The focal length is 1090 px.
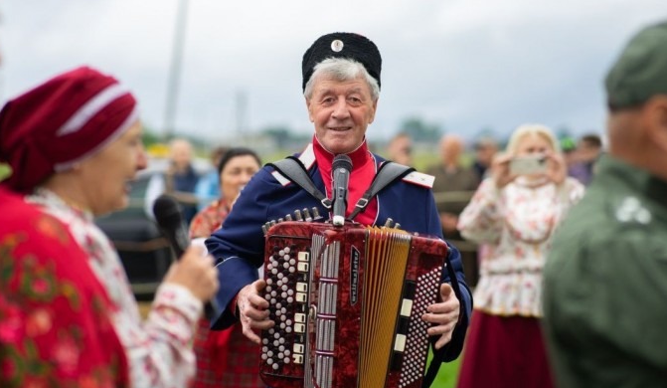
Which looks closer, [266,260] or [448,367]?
[266,260]

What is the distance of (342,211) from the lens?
398cm

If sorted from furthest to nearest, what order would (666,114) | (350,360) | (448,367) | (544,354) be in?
(448,367) > (544,354) > (350,360) > (666,114)

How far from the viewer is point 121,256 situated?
13891 mm

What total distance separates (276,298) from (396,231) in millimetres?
495

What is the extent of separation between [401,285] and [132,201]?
10734 millimetres

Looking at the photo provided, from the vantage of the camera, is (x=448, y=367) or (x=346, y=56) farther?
(x=448, y=367)

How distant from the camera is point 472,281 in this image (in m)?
13.6

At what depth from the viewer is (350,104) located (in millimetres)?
4251

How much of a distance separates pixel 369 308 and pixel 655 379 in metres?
1.74

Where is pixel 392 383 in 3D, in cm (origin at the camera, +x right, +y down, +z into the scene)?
(21, 68, 390)

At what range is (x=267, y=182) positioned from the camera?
4286 millimetres

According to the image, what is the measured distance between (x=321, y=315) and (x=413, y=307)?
1.09ft

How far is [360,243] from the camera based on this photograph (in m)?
3.88

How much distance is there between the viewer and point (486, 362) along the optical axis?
726 centimetres

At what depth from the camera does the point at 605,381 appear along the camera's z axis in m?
2.32

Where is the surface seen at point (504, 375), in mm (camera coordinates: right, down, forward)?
(1131, 1200, 7213)

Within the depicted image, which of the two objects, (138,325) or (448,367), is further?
(448,367)

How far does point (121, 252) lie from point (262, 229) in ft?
33.0

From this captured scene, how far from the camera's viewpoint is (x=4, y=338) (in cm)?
226

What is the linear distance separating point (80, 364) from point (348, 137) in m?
2.11

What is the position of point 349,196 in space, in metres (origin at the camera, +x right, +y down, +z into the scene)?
(0.06, 0.01, 4.23)

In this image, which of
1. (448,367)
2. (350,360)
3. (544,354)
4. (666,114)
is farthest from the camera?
(448,367)
